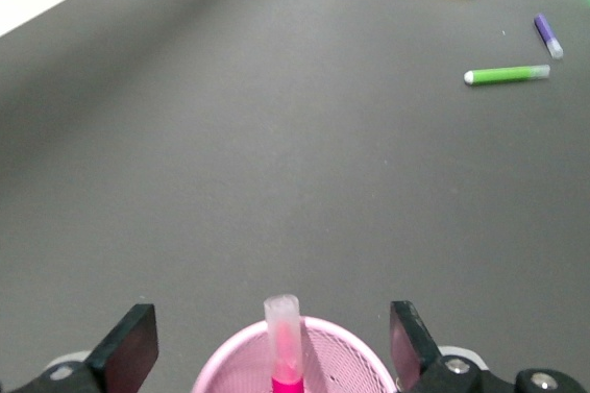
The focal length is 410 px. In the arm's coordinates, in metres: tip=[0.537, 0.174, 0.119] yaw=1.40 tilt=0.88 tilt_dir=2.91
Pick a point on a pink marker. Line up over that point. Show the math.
Pink marker: at (281, 308)
Going straight down, the gripper lands at: (273, 372)
Gap right in the picture ≈ 0.003 m
Gap up in the picture ≈ 0.024 m
Picture right, in the arm's axes = (cos(yaw), sin(yaw)) = (cos(1.40), sin(1.40)) = (0.170, 0.985)
Picture up, in the arm's axes = (-sin(yaw), cos(yaw)) = (-0.985, 0.170)
Move = gap right × picture right + gap up × picture up = 0.003 × (0.170, 0.985) + 0.024 × (-0.985, 0.170) = (-0.023, 0.007) m
Goal = tip + move = (0.537, 0.174) + (-0.023, 0.007) = (0.514, 0.181) m
Distance to move = √((-0.023)² + 0.007²) = 0.024 m
Lined up to begin with (within 0.02 m)? 0.024 ≥ 0.02, so no
